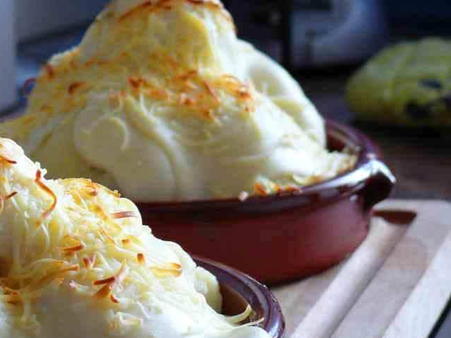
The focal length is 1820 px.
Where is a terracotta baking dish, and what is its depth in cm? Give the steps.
Pixel: (283, 219)
Opposite edges: (154, 234), (391, 188)
Span in pixels = √((391 − 154)² + (234 − 188)²) = 241 px
True span ≈ 9.4 cm
Depth = focal length × true span ÷ span in pixels = 1820 × 9.4 ÷ 241 = 71.0 cm
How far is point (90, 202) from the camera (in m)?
0.564
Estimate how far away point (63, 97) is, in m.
0.728
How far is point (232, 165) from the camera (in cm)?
70.2
